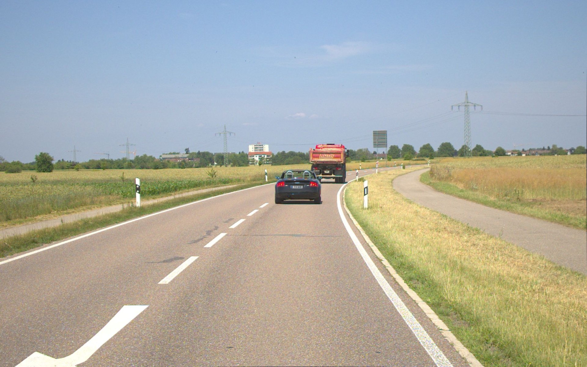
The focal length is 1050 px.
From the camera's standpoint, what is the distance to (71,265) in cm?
1541

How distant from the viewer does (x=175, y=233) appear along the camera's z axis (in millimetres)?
22596

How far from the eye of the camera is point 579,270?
16.7 meters

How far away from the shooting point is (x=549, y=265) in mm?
16935

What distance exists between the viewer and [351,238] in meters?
21.6

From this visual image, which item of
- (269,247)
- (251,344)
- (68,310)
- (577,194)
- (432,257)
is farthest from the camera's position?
(577,194)

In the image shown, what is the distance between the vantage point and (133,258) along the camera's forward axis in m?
16.7

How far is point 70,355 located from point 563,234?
19.4m

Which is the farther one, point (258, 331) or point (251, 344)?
point (258, 331)

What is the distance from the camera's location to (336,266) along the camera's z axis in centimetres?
1564

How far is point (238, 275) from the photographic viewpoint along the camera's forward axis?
46.6ft

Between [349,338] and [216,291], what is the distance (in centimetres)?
361

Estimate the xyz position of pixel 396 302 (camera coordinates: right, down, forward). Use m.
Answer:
(1.17, 1.36, 11.76)

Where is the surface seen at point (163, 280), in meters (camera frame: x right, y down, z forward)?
(-1.65, 1.29, 13.55)

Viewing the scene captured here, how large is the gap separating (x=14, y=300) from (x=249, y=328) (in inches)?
128

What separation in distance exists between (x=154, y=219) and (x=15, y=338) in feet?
62.1

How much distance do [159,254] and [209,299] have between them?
585cm

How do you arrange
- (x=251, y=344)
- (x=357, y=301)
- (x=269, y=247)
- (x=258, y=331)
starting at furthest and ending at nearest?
(x=269, y=247) > (x=357, y=301) > (x=258, y=331) > (x=251, y=344)

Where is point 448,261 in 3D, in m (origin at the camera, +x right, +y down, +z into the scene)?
(2.33, 1.20, 15.52)

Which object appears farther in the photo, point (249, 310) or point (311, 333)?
point (249, 310)

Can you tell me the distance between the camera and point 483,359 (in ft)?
27.6

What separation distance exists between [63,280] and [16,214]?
28.7 metres

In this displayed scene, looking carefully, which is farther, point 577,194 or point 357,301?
point 577,194
